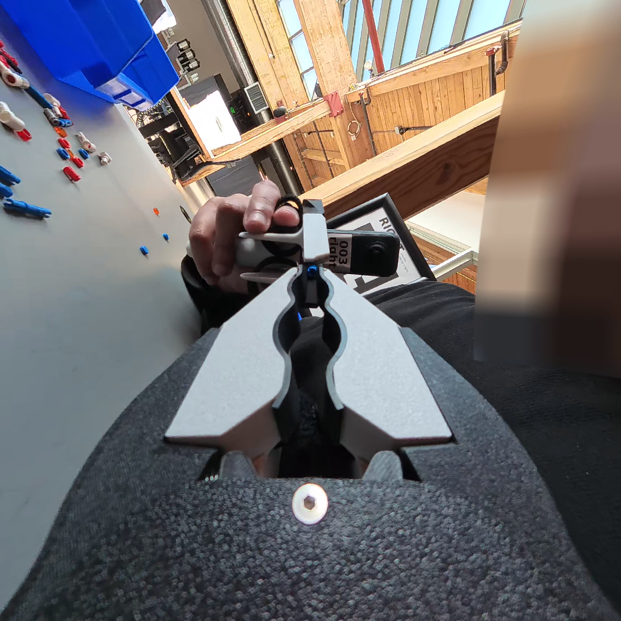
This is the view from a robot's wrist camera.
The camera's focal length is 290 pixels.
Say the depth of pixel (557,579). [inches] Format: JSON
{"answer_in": 1.8}

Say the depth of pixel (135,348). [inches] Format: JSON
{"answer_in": 7.3}

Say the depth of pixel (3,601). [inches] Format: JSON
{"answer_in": 3.1}

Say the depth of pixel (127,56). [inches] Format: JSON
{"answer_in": 10.6}

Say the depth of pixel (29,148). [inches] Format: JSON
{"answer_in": 7.2}

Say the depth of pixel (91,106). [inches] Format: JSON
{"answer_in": 12.9}

